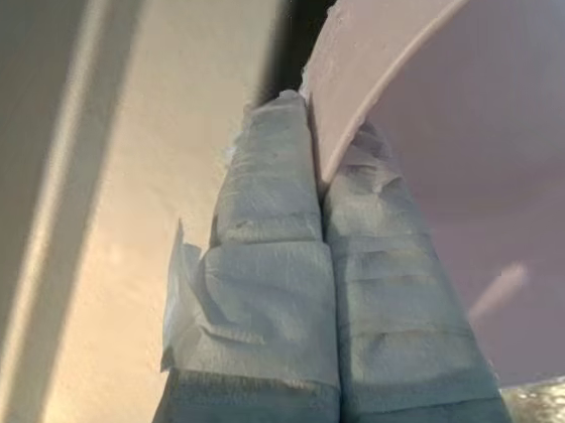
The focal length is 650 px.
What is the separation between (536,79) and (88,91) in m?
0.482

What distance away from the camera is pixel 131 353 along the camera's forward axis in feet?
1.832

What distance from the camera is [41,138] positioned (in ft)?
1.847

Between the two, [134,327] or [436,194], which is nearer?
[436,194]

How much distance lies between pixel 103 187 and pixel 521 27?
477 mm

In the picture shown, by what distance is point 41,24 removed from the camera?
529 mm

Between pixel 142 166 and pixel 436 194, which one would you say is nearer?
pixel 436 194

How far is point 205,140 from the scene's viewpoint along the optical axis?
539mm

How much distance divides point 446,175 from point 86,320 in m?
0.465

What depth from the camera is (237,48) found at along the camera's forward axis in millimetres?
533

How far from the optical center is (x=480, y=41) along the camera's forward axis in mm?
168

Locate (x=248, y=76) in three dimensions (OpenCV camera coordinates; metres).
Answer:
(-0.028, -0.111, 0.526)

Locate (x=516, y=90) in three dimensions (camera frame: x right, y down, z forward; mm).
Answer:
(65, -34, 182)

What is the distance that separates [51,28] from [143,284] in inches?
9.23

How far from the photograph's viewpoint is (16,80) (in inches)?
20.64

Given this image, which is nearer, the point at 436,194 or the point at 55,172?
the point at 436,194

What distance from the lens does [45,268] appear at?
58.4 cm

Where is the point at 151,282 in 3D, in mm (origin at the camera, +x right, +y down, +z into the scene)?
(-112, 60, 553)

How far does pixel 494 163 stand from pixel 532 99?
2.2 centimetres

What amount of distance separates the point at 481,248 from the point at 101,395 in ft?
1.490

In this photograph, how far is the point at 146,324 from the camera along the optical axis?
0.553 m
